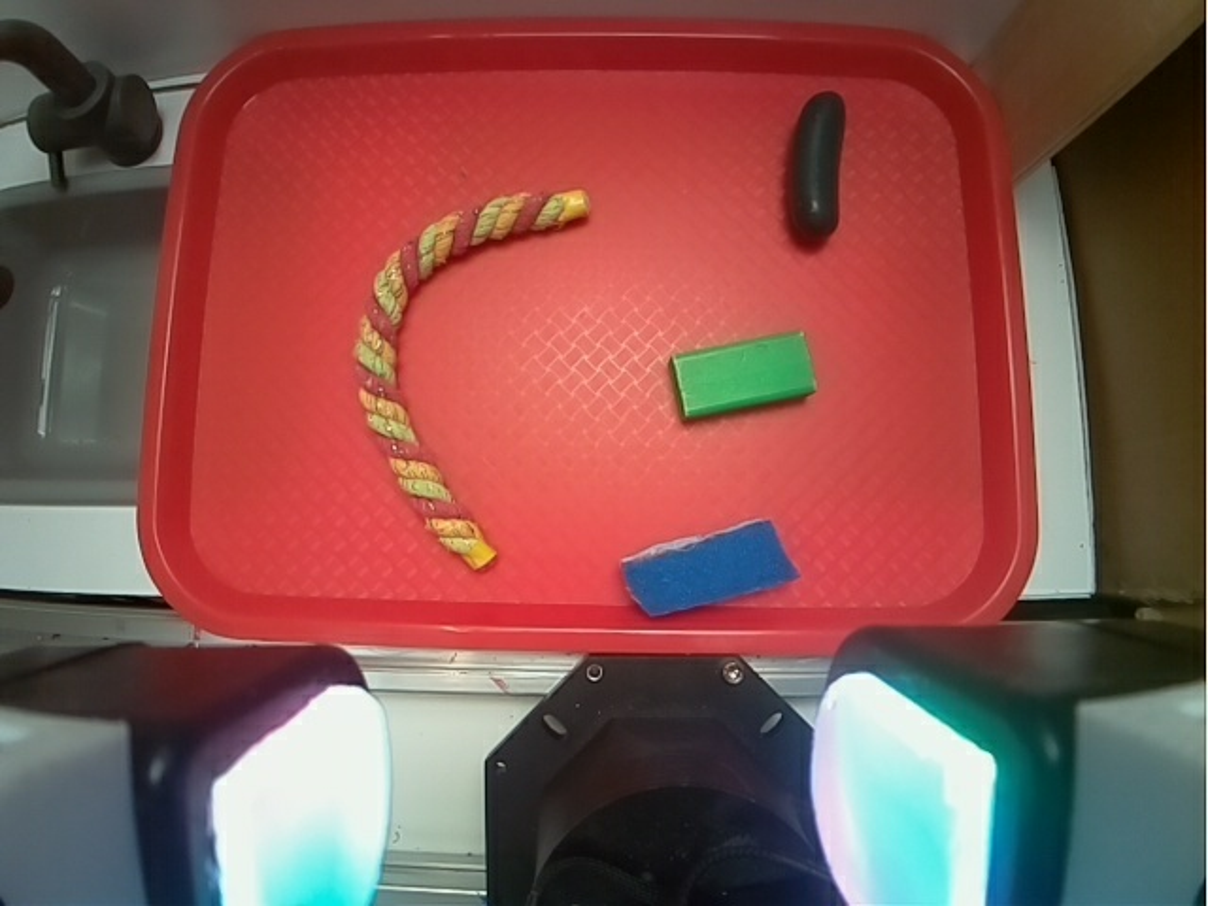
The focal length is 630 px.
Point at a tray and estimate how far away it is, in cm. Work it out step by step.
Location: (587, 614)
Edge pixels: (155, 332), (1020, 342)
Span in the image = sqrt((1020 - 155)^2 + (342 - 332)^2) = 865 px
Physical span: about 39.3 cm
Depth = focal length * physical span / span in the image = 630 * 39.3 / 865 = 28.6 cm
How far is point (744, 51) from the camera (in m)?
0.29
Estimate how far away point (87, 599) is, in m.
0.29
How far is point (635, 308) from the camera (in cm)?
28.6
